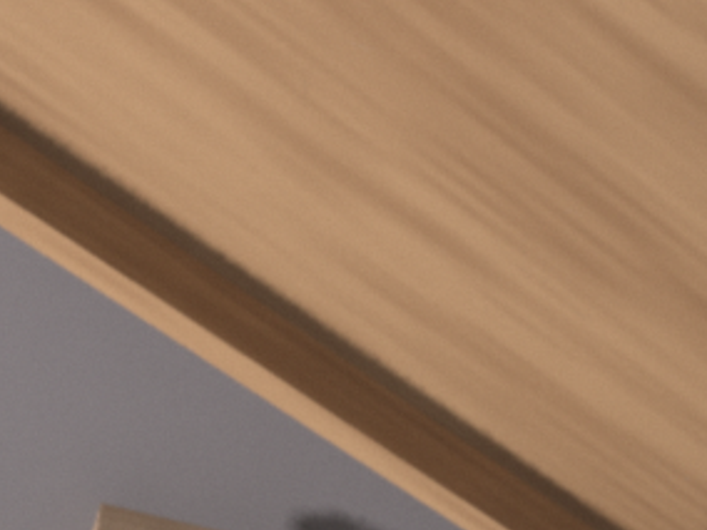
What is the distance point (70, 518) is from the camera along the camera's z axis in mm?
202

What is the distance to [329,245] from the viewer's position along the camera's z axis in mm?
190

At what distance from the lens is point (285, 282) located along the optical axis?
0.627ft

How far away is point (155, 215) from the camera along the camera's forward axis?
18.3cm

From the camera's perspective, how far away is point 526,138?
0.191 metres

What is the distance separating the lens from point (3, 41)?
16.9 cm

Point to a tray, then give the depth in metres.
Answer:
(434, 115), 0.186 metres
